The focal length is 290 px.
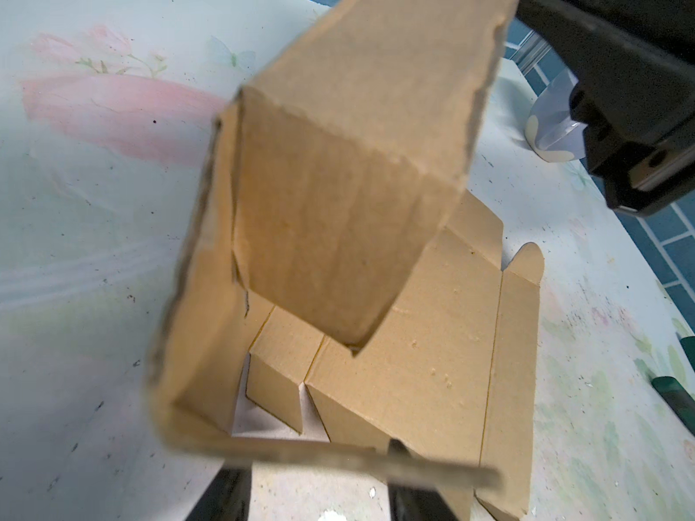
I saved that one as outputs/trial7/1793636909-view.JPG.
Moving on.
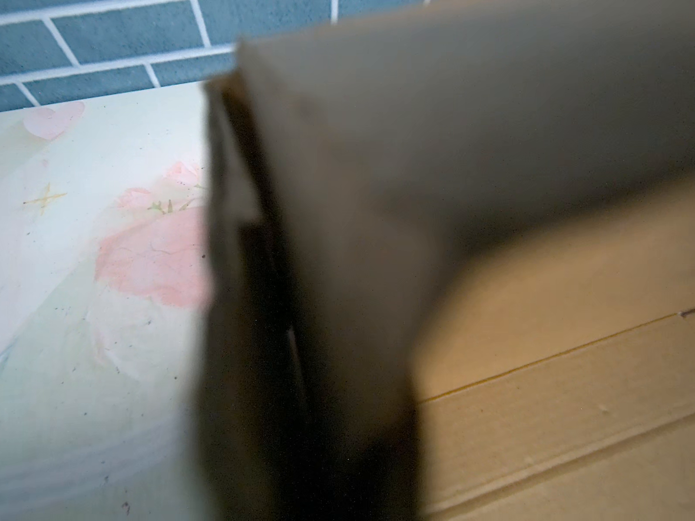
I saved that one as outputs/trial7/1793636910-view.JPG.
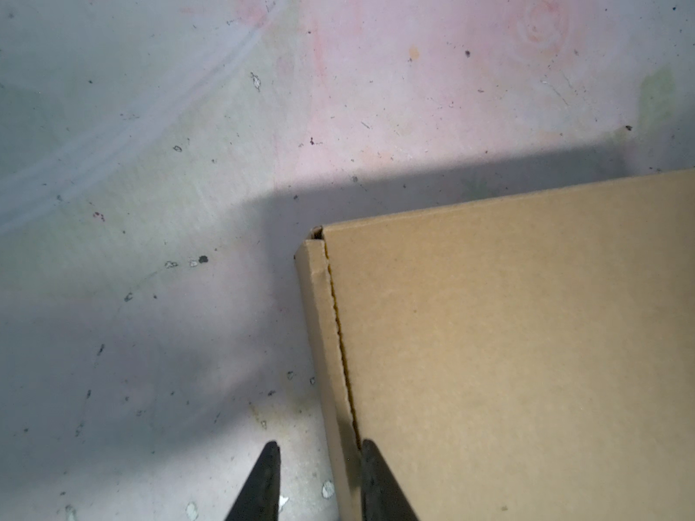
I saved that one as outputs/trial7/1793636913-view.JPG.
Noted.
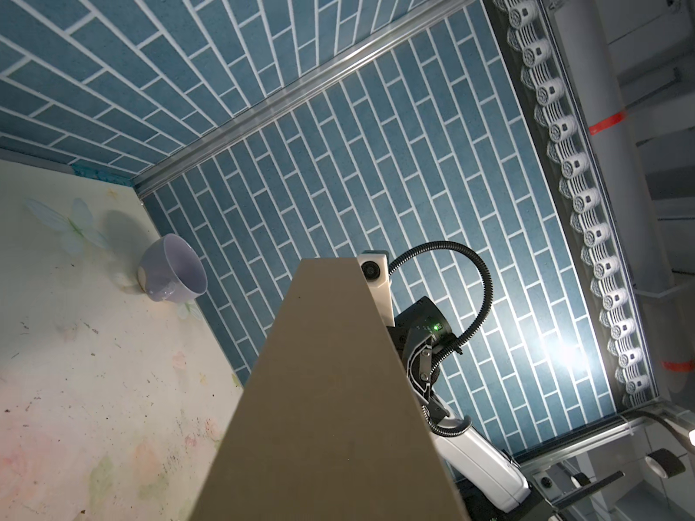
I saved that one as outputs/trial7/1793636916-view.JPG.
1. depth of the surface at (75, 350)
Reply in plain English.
Along the camera's viewing axis, the surface at (75, 350) is 31.5cm out.
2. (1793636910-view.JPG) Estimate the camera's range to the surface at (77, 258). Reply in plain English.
The z-distance from the camera to the surface at (77, 258) is 17.7cm.
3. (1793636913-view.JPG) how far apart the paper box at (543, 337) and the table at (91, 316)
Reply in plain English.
The distance from the paper box at (543, 337) to the table at (91, 316) is 18.5cm.
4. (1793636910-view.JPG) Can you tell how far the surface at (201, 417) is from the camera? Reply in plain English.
The surface at (201, 417) is at a depth of 13.4cm.
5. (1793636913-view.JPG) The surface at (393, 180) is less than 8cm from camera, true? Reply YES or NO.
NO
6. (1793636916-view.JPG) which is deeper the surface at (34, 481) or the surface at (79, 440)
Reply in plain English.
Of the surface at (34, 481) and the surface at (79, 440), the one farther from the camera is the surface at (79, 440).
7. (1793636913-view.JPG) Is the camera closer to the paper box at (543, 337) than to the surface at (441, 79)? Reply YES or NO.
YES
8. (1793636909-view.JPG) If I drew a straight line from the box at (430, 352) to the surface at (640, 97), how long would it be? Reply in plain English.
The Euclidean distance from the box at (430, 352) to the surface at (640, 97) measures 17.1cm.
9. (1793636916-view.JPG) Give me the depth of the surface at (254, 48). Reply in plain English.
The scene depth at the surface at (254, 48) is 47.9cm.
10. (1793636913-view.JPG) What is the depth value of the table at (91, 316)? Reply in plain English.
From the lens, the table at (91, 316) is about 11.1cm away.
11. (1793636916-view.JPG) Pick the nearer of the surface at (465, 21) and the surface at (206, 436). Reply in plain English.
In the comparison between the surface at (465, 21) and the surface at (206, 436), the closer to the camera is the surface at (206, 436).
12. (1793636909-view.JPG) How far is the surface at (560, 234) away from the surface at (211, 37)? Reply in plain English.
The distance of the surface at (560, 234) from the surface at (211, 37) is about 46.3cm.
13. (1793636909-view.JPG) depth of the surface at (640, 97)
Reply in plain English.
The z-distance from the camera to the surface at (640, 97) is 10.6cm.
